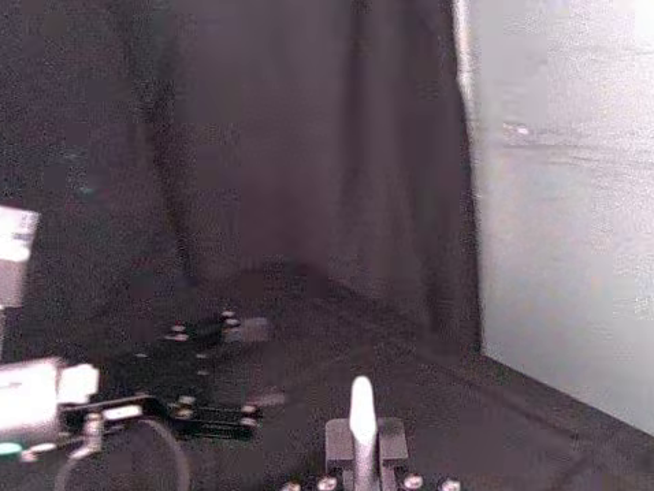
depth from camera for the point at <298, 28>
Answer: Maybe 789 mm.
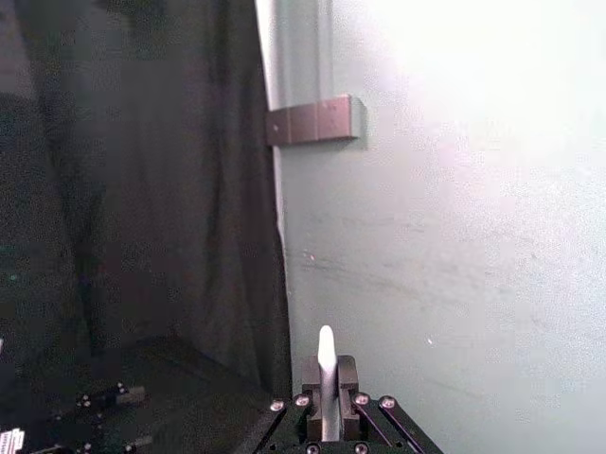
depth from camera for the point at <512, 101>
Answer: Maybe 621 mm.
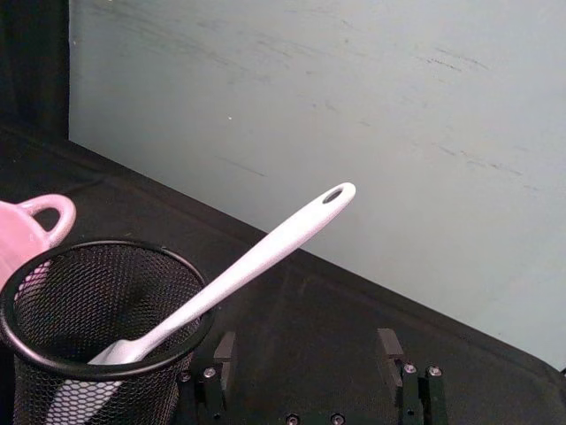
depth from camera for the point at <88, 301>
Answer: Maybe 194 mm.
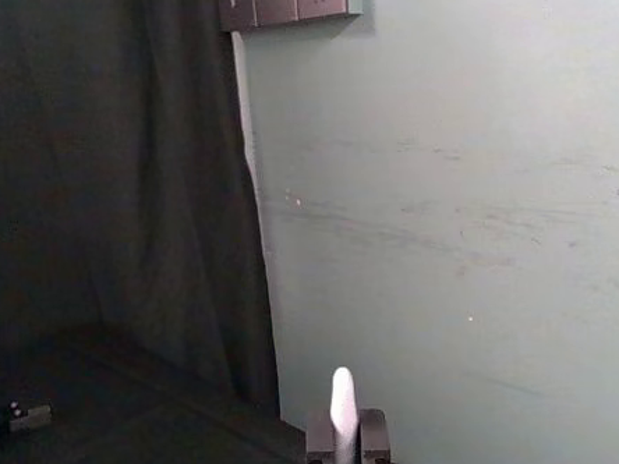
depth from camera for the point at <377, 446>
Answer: Maybe 140 mm.
